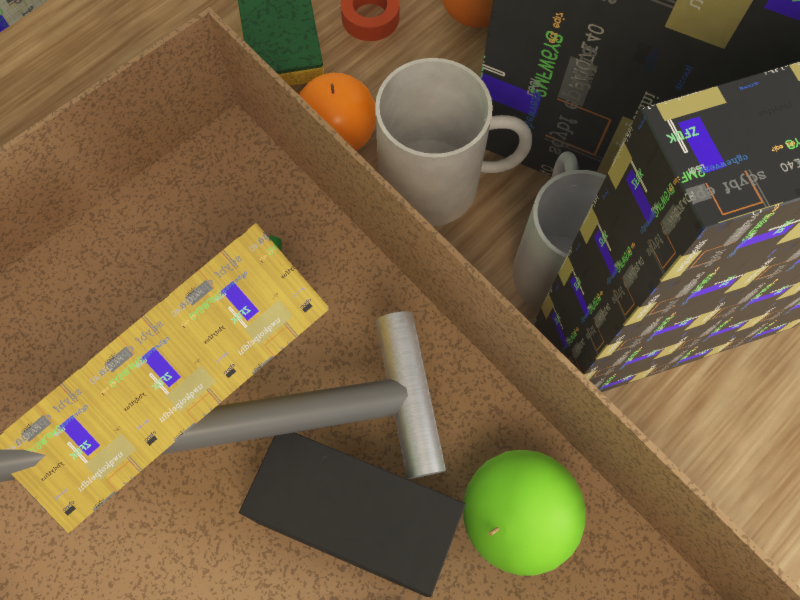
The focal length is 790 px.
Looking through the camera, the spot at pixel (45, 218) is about 64cm away.
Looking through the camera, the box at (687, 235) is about 34cm away.
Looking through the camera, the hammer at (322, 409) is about 51cm away.
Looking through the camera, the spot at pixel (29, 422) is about 46cm away.
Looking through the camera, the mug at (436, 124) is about 67cm away.
